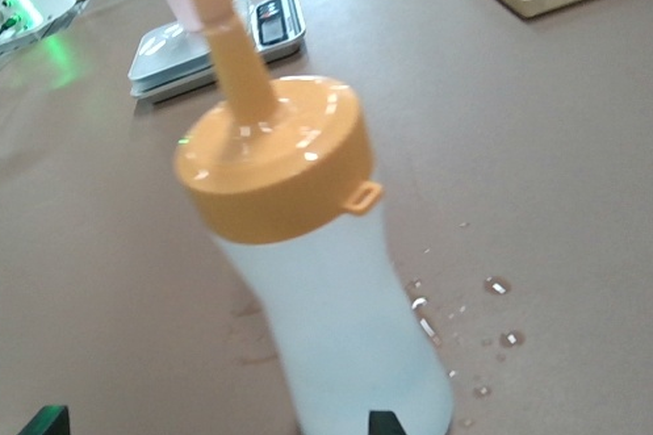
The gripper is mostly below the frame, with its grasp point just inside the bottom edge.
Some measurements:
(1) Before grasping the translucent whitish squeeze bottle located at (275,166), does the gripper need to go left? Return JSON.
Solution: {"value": false}
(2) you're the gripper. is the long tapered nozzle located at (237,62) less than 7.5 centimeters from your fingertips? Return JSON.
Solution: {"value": false}
